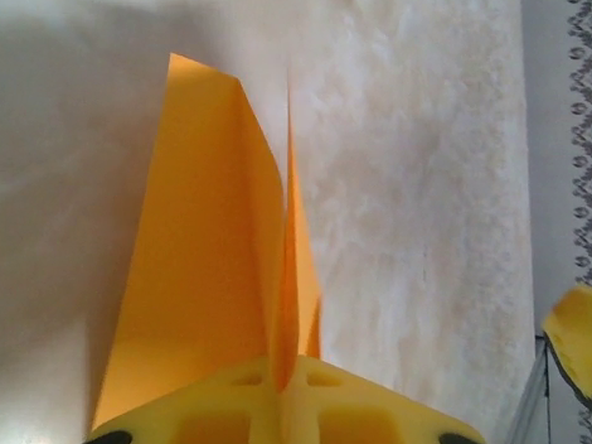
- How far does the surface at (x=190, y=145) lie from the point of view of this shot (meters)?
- 0.130 m
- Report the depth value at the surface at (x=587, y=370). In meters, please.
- 0.260 m
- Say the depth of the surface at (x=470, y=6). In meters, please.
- 0.350 m
